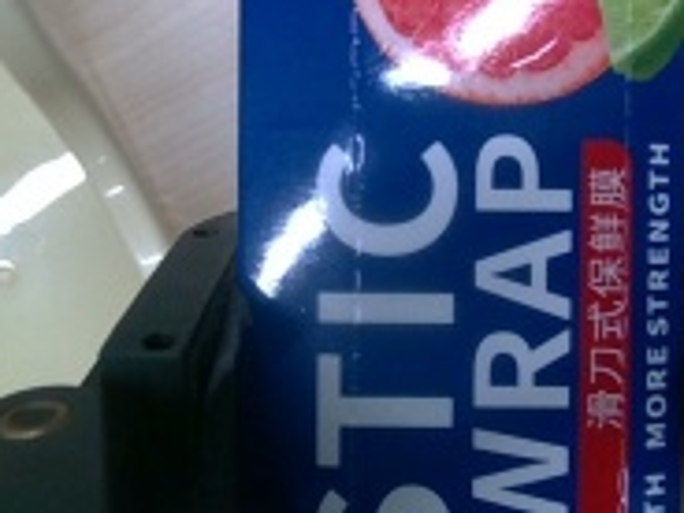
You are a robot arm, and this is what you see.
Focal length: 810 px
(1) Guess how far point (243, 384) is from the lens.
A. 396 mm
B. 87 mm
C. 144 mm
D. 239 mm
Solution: B
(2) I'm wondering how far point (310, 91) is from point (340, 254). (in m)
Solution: 0.018 m
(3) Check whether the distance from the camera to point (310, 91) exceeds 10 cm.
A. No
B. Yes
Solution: A
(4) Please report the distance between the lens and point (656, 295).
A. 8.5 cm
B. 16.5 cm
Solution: A
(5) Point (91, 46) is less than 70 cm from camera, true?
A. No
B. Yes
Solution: B
